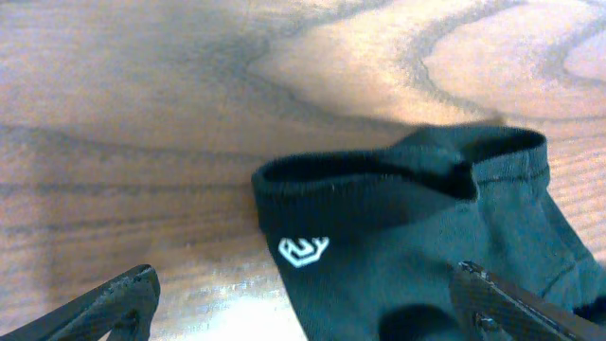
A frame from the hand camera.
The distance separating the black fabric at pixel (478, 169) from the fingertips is 109 mm.
